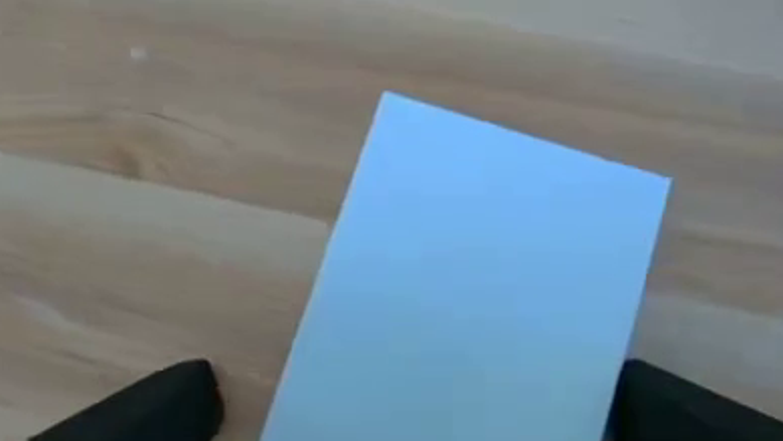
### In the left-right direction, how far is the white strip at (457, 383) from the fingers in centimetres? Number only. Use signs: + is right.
0.5

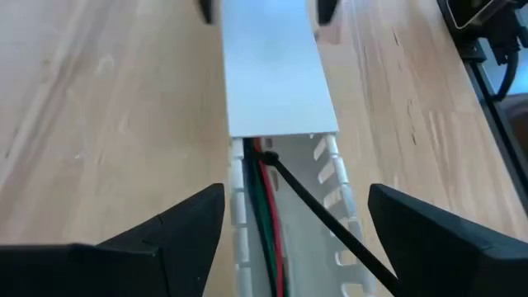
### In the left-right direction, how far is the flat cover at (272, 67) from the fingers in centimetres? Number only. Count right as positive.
-0.7

